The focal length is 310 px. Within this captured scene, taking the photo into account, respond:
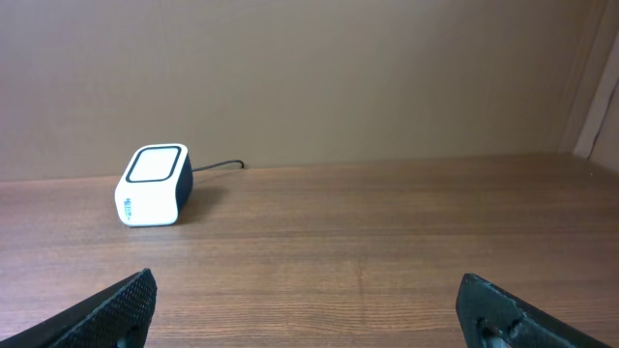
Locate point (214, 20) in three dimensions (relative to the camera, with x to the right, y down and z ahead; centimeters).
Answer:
(-15.6, -25.7, 52.7)

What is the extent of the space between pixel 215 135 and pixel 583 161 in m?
0.711

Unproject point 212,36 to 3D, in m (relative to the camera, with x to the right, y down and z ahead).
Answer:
(-0.162, -0.235, 0.537)

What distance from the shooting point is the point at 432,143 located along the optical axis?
0.628m

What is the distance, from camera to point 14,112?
59.1 centimetres

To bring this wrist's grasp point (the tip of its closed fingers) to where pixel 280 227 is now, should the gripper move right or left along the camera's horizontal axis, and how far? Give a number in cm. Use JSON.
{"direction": "left", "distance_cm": 3.7}

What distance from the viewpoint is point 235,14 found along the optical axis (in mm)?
523

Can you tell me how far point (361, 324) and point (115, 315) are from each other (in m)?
0.267

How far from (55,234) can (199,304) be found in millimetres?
298

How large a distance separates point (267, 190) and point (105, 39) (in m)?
0.383

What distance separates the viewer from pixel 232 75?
1.861 ft

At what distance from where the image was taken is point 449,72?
568 millimetres

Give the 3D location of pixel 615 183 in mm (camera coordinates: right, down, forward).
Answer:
(511, 17, 515)

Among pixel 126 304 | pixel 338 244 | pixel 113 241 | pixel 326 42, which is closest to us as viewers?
pixel 126 304

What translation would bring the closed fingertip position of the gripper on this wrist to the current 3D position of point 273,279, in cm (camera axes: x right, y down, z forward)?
(-3.8, 8.7, 26.2)

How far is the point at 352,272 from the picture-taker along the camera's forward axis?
0.361m

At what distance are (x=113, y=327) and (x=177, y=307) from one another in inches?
11.26

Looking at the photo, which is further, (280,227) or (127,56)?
(127,56)

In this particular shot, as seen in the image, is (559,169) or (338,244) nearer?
(338,244)

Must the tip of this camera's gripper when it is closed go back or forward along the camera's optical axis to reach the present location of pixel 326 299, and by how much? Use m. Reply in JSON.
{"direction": "forward", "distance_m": 0.233}

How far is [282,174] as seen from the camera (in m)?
0.609

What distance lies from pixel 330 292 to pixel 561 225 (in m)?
0.334

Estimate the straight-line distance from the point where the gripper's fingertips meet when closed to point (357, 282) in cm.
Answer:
27.1

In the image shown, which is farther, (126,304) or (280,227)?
(280,227)

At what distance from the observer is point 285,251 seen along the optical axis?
0.400 m

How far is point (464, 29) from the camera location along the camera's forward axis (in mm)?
537

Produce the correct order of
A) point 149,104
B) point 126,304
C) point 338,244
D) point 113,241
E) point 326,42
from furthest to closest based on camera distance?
point 149,104 > point 326,42 > point 113,241 > point 338,244 > point 126,304
